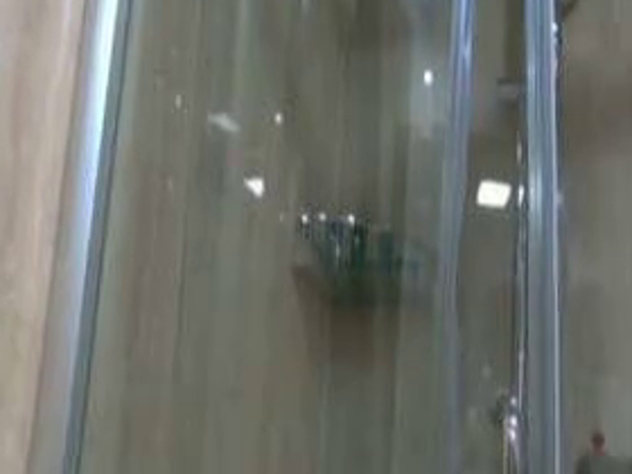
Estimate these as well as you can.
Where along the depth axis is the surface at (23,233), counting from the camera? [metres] 0.650 m
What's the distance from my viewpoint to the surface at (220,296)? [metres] 0.682 m
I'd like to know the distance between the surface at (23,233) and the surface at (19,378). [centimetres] 10.0 cm
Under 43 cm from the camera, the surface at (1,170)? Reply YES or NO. NO
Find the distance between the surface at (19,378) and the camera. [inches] 24.8 in
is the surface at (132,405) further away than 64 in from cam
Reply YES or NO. NO
